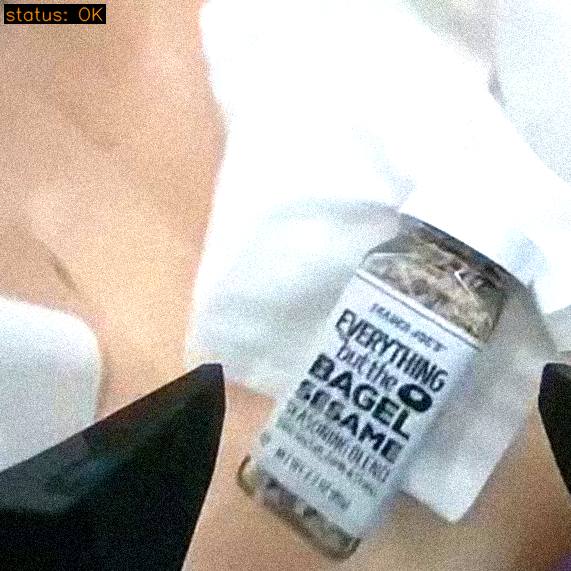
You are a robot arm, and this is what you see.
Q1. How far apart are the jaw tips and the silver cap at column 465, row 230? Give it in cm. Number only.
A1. 5.5

